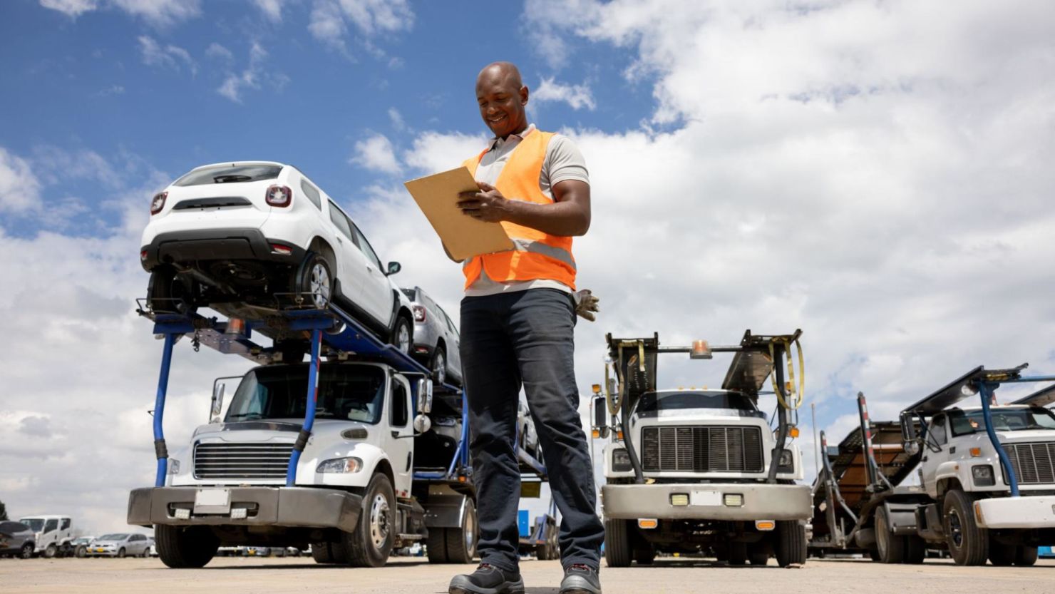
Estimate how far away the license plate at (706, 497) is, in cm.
960.2
